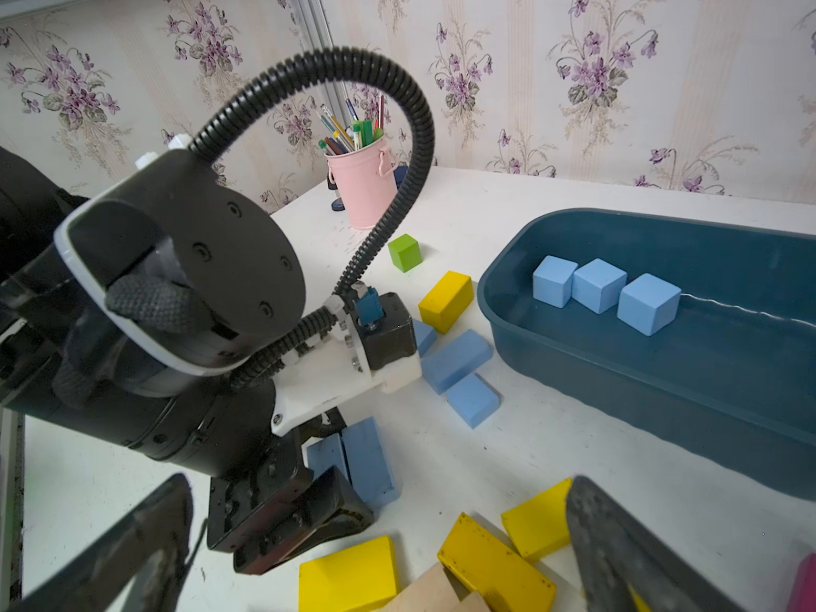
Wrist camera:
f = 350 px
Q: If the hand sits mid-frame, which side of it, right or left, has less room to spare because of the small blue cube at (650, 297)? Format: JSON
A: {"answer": "right"}
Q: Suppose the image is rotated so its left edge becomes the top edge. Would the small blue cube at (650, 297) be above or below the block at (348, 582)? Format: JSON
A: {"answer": "below"}
